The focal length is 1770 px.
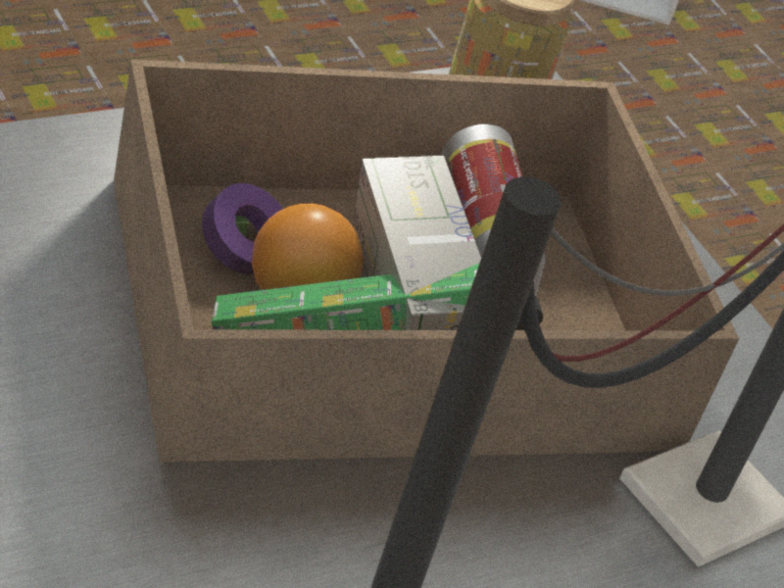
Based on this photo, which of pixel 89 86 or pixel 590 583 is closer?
pixel 590 583

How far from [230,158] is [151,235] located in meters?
0.188

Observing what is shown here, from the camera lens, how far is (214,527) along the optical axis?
118.6 centimetres

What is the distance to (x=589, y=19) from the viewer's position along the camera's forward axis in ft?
10.873

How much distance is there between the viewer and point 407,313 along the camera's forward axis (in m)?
1.241

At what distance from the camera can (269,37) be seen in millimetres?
3043

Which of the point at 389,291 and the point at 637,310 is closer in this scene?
the point at 389,291

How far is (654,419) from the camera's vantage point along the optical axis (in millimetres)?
1304

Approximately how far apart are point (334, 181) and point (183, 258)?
0.533ft

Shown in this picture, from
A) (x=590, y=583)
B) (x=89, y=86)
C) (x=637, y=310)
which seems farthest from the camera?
(x=89, y=86)

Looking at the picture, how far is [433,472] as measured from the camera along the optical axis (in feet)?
3.312

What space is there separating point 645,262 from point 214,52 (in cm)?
170.8

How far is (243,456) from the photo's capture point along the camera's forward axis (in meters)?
1.232

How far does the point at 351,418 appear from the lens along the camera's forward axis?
123.0 cm

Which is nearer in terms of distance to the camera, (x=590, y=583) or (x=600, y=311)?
(x=590, y=583)

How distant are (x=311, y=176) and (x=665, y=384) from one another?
1.174 ft

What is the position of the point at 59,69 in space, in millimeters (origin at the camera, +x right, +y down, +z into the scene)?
(-535, -362, 2851)

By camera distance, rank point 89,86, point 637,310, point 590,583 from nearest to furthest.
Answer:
point 590,583
point 637,310
point 89,86

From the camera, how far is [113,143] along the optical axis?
1.459m

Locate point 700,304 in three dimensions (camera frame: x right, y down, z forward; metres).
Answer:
(0.226, 0.008, 1.300)

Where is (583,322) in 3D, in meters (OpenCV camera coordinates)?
(0.153, 0.023, 1.417)

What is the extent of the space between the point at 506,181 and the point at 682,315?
0.167 metres

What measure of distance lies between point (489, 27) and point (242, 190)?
264 mm
